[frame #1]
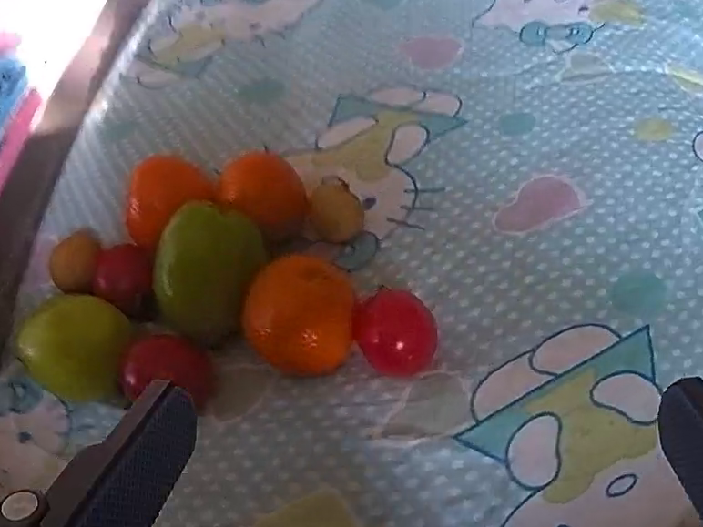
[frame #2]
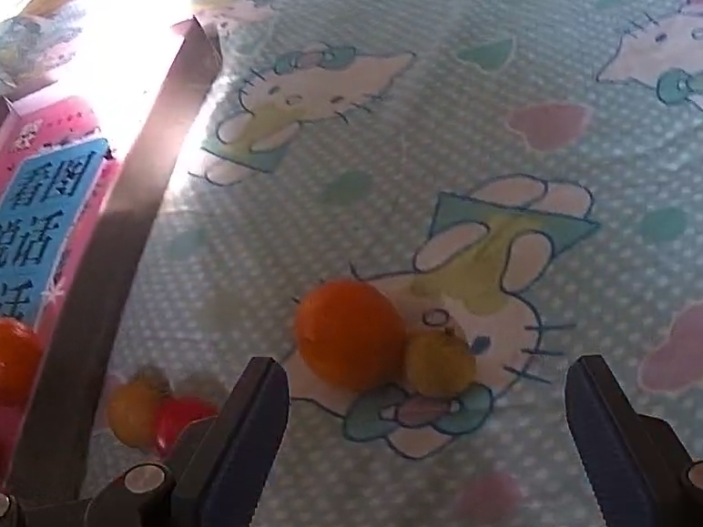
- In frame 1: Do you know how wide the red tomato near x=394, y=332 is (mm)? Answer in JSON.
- {"result_mm": 28}
